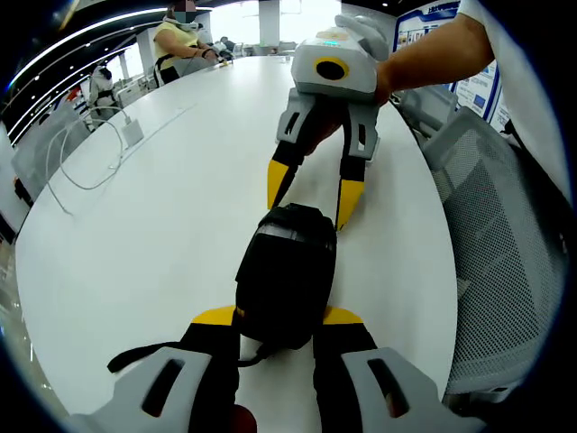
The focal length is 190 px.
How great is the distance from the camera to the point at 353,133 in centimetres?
16.0

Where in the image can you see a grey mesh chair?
[506, 225]

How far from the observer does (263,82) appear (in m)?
0.566

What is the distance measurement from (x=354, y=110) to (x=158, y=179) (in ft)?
0.926

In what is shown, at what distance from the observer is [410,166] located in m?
0.271

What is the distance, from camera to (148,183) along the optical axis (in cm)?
24.0

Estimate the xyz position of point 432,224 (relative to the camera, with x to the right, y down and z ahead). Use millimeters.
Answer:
(201, 6, 202)

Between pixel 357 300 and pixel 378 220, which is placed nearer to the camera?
pixel 357 300

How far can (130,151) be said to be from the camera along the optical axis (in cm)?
30.8

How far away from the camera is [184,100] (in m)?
0.487

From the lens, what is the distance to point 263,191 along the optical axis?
0.747 feet

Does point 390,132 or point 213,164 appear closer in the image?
point 213,164

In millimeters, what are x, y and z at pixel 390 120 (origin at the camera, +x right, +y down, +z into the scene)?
(281, -260, 394)

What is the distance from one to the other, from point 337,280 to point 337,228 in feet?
0.168

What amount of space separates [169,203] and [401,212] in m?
0.301

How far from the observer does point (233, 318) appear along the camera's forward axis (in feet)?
0.291

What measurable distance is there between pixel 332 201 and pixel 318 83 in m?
0.131
